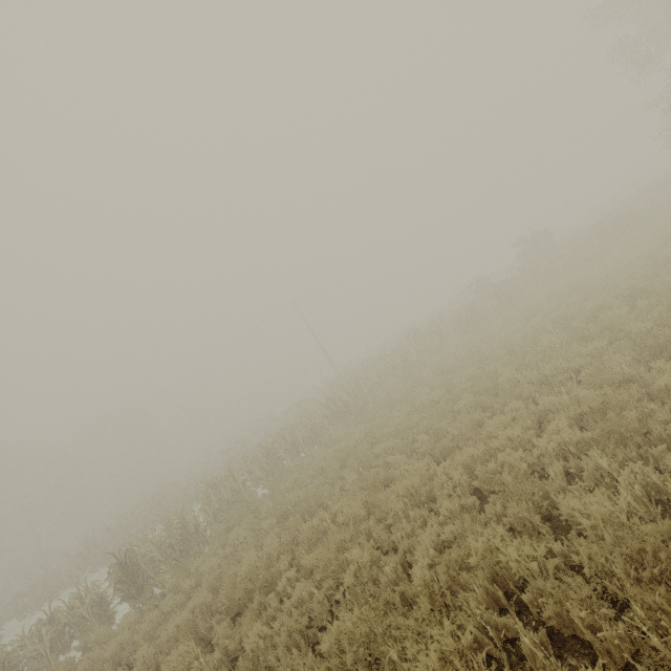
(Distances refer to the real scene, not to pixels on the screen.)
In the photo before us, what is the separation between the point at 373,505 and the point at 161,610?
23.4 feet

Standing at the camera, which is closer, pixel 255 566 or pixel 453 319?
pixel 255 566

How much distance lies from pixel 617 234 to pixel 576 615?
74.5ft

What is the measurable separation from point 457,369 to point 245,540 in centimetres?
988

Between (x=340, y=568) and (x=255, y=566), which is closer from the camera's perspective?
(x=340, y=568)

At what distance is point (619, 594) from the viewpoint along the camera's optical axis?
294 centimetres

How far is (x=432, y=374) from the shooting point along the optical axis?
48.8ft

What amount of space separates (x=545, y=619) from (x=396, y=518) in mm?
3164

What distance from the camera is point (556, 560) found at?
3.87 meters

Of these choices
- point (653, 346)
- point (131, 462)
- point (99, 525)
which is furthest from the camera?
point (131, 462)

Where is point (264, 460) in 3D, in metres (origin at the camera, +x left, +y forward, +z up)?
(2.93, 13.89, -5.19)

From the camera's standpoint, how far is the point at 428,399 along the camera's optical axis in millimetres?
11844

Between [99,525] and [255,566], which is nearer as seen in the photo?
[255,566]

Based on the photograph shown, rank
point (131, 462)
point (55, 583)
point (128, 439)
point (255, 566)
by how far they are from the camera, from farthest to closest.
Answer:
point (131, 462) > point (128, 439) > point (55, 583) > point (255, 566)

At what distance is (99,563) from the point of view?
20781mm

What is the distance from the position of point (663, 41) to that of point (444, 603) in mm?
31548

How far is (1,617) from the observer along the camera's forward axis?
23.7 m

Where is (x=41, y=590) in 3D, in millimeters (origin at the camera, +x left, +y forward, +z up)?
(17970, 20500, -15599)

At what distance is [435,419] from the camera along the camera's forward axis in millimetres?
9430

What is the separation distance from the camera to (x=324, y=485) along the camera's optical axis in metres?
10.9

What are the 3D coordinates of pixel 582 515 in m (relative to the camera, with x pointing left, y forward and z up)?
(-2.95, 4.00, -2.15)
